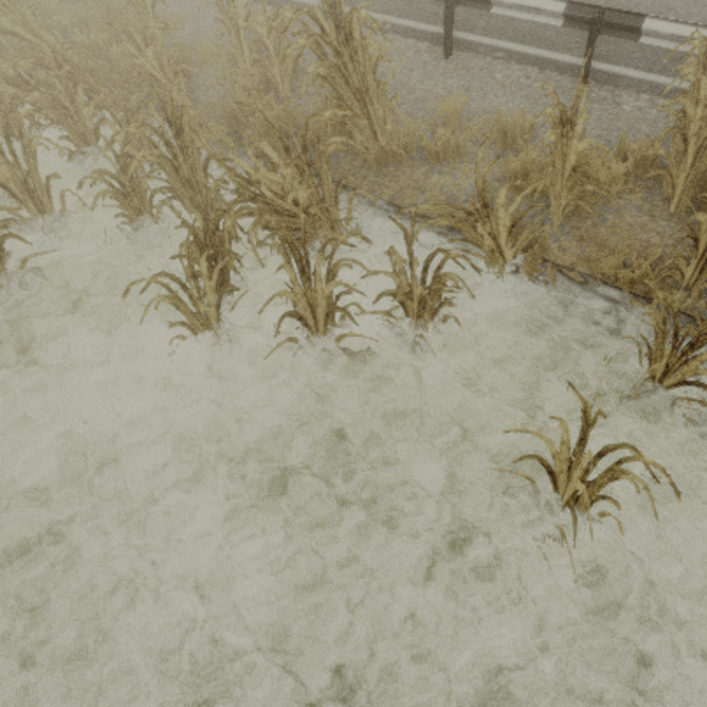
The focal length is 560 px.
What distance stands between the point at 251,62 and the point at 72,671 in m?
6.86

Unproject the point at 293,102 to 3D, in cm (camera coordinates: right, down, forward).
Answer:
(-72, -316, 694)

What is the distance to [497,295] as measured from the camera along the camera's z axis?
5.11 metres

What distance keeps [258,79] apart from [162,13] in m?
3.21

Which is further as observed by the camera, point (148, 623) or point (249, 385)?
point (249, 385)

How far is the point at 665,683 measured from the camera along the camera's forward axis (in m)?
3.31

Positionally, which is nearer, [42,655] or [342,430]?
[42,655]

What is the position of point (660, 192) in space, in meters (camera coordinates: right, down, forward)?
(3.06, -1.61, 5.11)

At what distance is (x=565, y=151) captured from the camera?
4301mm

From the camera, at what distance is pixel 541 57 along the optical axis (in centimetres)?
704

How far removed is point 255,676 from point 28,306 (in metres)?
4.14

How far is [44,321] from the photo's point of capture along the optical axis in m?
5.90

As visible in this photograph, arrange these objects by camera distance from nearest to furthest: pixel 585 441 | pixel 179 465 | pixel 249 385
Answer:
1. pixel 585 441
2. pixel 179 465
3. pixel 249 385

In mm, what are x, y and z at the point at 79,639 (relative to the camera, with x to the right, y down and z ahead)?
(-1668, 1761, 3954)

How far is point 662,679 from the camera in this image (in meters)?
3.32

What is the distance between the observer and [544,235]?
455 centimetres

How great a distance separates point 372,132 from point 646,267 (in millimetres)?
3021

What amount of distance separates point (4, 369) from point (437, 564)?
423 cm

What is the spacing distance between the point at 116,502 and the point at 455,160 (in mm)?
4357

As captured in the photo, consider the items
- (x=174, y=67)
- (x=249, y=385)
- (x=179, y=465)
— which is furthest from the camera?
(x=174, y=67)

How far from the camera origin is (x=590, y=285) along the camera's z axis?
15.5 feet

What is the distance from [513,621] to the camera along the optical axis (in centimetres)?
364
